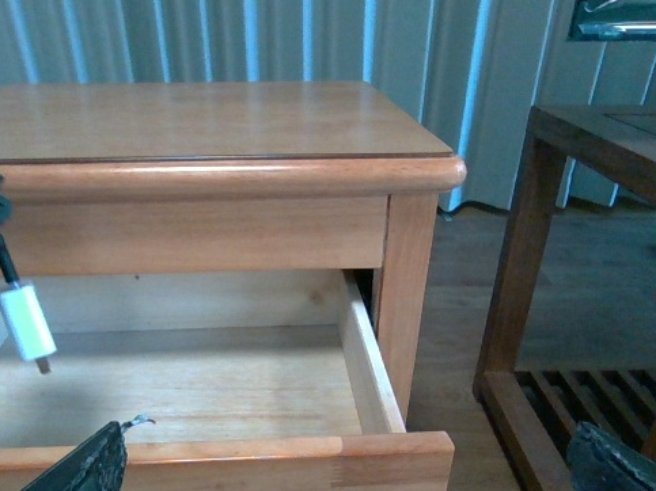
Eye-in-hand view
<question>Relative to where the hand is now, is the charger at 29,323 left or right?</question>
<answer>Left.</answer>
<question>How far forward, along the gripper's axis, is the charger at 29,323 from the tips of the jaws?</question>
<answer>Approximately 7.1 inches.</answer>
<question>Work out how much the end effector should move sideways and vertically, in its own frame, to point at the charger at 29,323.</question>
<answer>Left by 6.1 inches, then down by 3.3 inches.</answer>
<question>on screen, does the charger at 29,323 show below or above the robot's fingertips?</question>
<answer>Above.</answer>
